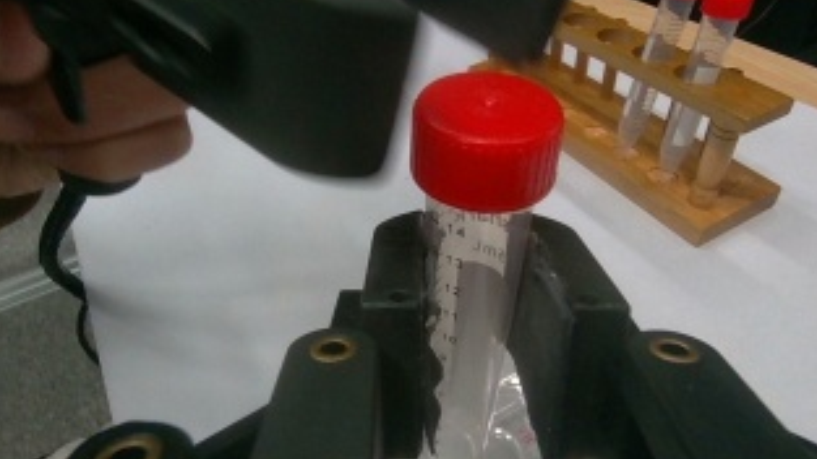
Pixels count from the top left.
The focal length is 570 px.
The physical width of the red cap near x=489, y=118 comes out to 16 mm.
The distance between the camera and the red cap near x=489, y=118 comes out to 63 mm.
